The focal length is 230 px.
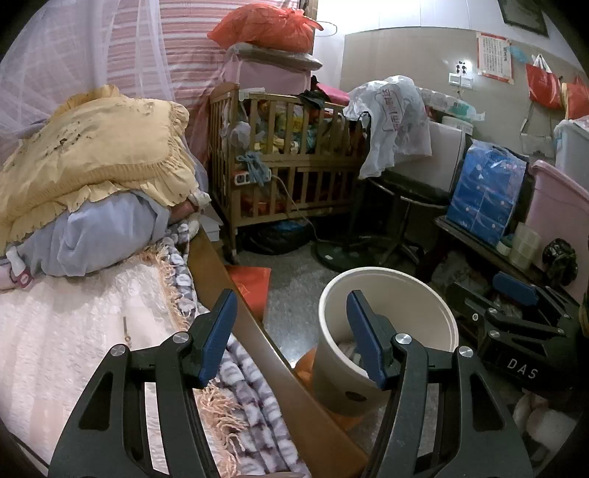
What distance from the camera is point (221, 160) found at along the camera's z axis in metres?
1.068

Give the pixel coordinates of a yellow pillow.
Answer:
[99,147]

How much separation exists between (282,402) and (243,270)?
2.503 ft

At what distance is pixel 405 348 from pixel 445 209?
106.1cm

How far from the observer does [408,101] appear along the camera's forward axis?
0.743 m

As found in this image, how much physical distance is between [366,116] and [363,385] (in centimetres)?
115.0

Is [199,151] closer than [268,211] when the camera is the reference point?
No

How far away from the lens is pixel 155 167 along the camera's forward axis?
0.374 metres

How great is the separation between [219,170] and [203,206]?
2.299 ft

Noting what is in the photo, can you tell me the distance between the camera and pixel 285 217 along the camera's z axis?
118.8 centimetres

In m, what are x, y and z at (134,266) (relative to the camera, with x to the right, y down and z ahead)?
(-0.300, 0.050, 0.359)

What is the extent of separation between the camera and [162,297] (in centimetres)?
30.5

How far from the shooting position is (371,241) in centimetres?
136.6

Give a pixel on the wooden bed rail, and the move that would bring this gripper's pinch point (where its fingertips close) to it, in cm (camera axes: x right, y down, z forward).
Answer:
(251,336), offset (-5.4, 10.0, 16.2)

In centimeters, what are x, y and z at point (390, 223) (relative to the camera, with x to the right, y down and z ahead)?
(68.7, -11.3, 146.8)

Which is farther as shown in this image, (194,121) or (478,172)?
(194,121)

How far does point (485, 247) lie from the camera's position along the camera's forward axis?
0.630 m

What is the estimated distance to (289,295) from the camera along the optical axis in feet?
3.286

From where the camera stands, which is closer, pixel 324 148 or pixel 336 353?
pixel 336 353

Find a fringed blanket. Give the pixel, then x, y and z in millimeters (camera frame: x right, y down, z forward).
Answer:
(254, 412), at (-37, 176, 180)
